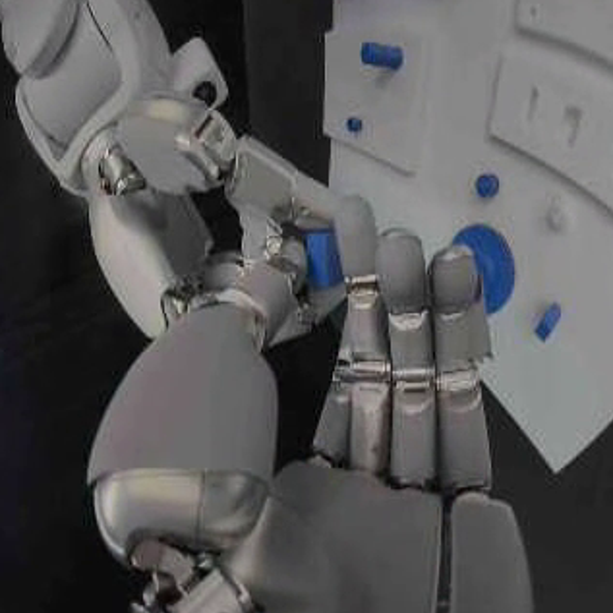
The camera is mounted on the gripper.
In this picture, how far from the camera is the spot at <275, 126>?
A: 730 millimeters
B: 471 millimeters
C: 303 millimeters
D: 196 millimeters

B

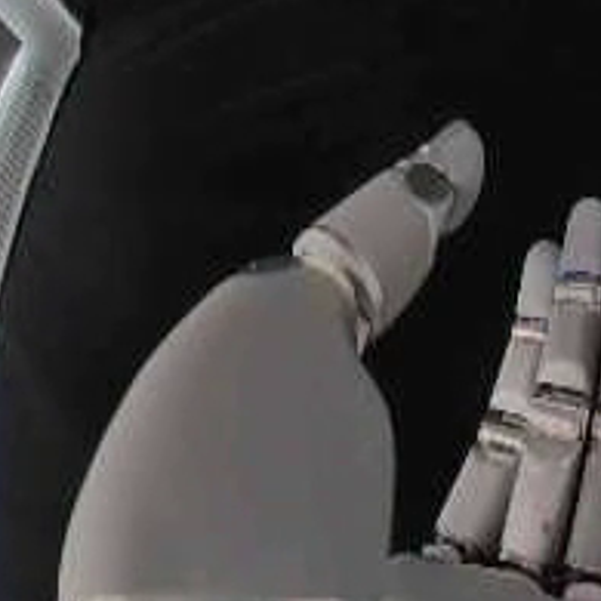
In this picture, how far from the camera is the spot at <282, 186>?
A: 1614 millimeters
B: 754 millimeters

B

